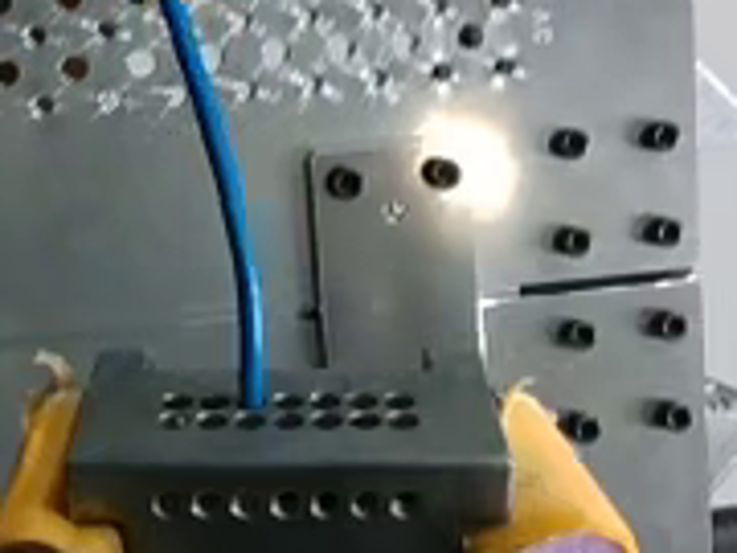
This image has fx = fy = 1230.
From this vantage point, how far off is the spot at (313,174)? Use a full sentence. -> The spot at (313,174) is at a depth of 36.9cm.
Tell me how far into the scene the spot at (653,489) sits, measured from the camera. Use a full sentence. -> Relative to the camera, the spot at (653,489) sits at a depth of 41.0cm.
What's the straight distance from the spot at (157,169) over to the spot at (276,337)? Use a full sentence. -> From the spot at (157,169) to the spot at (276,337) it is 6.3cm.
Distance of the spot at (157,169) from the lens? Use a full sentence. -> The camera sees the spot at (157,169) at a depth of 36.1cm.
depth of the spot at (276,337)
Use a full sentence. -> The estimated depth of the spot at (276,337) from the camera is 37.6cm.
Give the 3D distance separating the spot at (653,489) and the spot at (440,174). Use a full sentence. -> The distance from the spot at (653,489) to the spot at (440,174) is 12.7cm.
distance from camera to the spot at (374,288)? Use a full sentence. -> The distance between the lens and the spot at (374,288) is 37.6cm.
